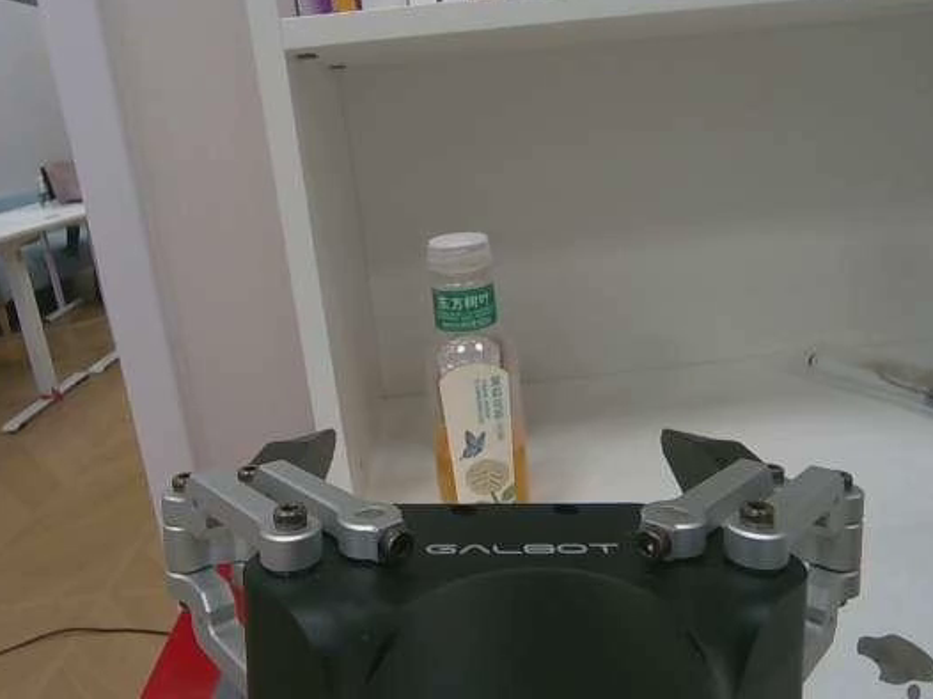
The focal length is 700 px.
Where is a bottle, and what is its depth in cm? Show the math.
Pixel: (474, 387)
Edges: (430, 371), (517, 365)
Size in the image = √((517 - 430)² + (371 - 365)²) = 87 px
Physical size ≈ 5.6 cm
Depth = focal length × physical size / size in the image = 700 × 5.6 / 87 = 45.1 cm
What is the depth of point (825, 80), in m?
0.659
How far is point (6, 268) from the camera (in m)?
2.596
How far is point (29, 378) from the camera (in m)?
3.019
